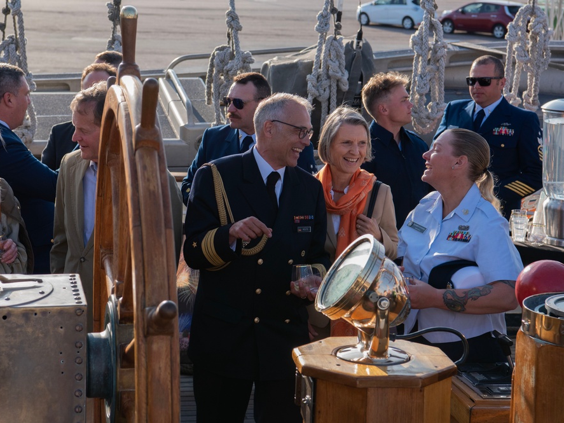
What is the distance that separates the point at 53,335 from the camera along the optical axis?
1626 mm

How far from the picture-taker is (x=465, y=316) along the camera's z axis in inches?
107

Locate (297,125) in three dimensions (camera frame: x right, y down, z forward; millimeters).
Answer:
(57, -307, 2832)

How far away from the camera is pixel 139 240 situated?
1.32 m

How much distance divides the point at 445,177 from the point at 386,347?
46.6 inches

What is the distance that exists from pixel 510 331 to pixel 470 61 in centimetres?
508

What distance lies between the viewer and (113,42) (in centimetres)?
572

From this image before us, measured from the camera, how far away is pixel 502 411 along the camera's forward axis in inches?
81.9

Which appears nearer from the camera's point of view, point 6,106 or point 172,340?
point 172,340

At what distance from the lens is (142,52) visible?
684 inches

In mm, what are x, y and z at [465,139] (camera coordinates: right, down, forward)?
(681, -266, 2942)

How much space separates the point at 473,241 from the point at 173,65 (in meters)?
5.68

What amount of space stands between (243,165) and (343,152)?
515 millimetres

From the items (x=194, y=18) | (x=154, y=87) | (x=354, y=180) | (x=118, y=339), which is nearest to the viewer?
(x=154, y=87)

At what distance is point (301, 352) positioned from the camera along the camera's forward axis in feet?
6.38

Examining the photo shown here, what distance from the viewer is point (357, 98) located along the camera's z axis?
6.17 meters

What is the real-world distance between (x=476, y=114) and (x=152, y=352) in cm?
387

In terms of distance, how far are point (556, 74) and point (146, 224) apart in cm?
817

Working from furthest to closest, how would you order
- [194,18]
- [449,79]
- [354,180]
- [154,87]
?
[194,18], [449,79], [354,180], [154,87]

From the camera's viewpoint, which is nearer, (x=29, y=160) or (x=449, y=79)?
(x=29, y=160)

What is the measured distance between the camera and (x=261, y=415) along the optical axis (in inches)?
110

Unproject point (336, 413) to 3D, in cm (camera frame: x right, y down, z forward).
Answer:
(13, 46, 183)

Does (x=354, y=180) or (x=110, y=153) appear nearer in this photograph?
(x=110, y=153)
